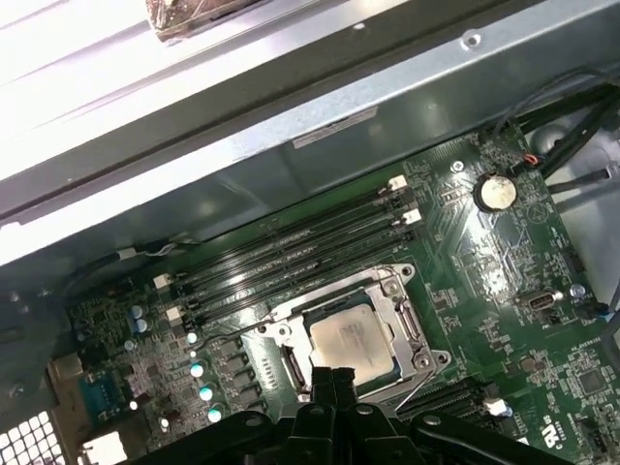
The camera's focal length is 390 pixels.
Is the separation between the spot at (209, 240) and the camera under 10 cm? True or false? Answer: False
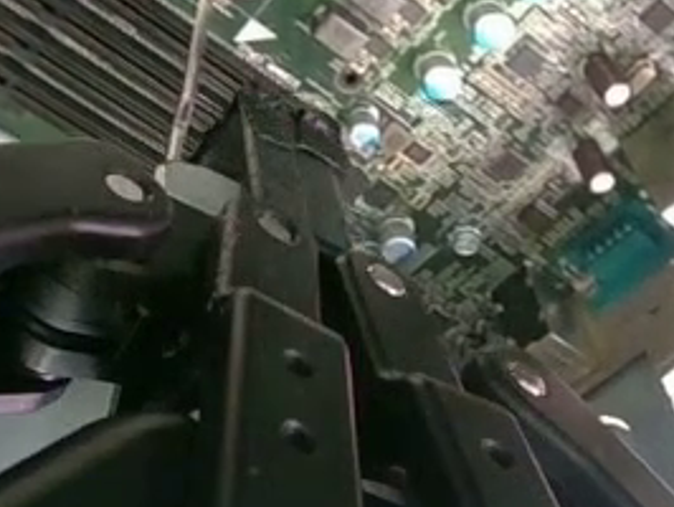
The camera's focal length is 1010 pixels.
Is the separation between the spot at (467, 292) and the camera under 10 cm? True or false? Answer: False
